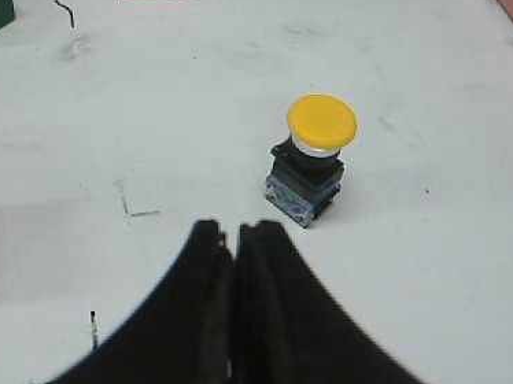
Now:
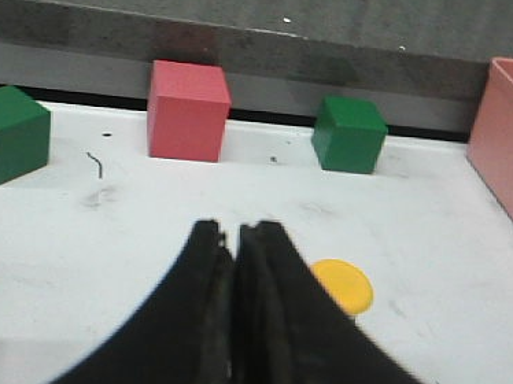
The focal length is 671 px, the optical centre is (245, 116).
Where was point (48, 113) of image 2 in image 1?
out of view
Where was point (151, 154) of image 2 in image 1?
out of view
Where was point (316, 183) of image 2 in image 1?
[301, 2]
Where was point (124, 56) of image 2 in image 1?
out of view
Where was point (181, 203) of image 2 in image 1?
[161, 44]
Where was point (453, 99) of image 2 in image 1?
out of view
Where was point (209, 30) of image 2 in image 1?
out of view
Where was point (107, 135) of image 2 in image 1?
out of view
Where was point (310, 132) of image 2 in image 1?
out of view
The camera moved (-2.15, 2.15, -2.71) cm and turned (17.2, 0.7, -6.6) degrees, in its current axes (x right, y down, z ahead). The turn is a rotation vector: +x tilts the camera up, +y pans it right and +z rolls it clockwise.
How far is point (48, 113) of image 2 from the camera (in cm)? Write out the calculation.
Match in image 1: out of view, so can't triangulate
Depth ≈ 49.3 cm
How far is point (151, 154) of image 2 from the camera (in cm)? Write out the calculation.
Match in image 1: out of view, so can't triangulate
Depth ≈ 55.4 cm
